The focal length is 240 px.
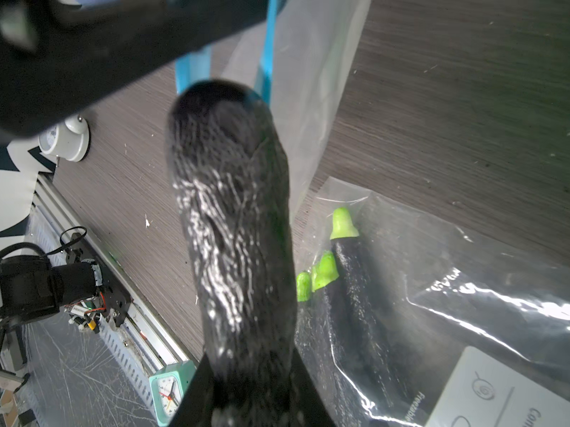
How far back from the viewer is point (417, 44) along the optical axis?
21.5cm

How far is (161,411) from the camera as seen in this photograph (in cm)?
31.0

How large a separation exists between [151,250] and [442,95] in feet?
1.270

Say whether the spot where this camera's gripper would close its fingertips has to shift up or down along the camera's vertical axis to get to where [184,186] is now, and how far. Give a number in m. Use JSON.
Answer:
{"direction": "up", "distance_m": 0.058}

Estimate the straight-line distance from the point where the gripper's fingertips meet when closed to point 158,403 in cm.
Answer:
33.6

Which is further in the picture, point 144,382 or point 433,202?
point 144,382

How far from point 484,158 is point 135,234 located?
0.429 m

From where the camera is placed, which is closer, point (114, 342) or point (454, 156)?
point (454, 156)

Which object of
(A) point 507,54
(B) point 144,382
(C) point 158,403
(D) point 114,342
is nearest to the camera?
(A) point 507,54

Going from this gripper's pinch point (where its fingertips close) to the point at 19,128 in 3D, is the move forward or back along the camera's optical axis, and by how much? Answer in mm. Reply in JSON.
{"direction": "back", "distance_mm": 51}

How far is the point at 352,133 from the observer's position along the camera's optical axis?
0.235 meters

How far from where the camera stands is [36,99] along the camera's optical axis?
0.044 metres

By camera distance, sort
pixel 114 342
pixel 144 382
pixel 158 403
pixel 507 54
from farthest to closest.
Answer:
pixel 114 342 > pixel 144 382 > pixel 158 403 > pixel 507 54

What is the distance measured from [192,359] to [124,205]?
0.834ft

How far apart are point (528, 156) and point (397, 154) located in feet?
0.258

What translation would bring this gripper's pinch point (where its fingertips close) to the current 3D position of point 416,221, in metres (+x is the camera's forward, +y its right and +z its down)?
(0.123, 0.120, -0.045)

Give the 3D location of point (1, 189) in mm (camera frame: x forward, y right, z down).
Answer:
(454, -636, -50)

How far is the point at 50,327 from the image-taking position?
1.580 feet

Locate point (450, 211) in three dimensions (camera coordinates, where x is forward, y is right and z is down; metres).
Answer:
(0.209, 0.128, -0.001)

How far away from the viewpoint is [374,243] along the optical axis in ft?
0.750

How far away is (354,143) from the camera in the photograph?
234 millimetres

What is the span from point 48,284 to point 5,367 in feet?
1.808

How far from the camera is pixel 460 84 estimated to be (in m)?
0.206

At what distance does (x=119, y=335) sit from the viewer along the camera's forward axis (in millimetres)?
380

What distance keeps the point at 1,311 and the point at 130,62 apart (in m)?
0.405

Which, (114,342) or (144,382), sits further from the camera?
(114,342)

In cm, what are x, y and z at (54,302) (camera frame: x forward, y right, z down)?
(31.5, -34.7, 12.6)
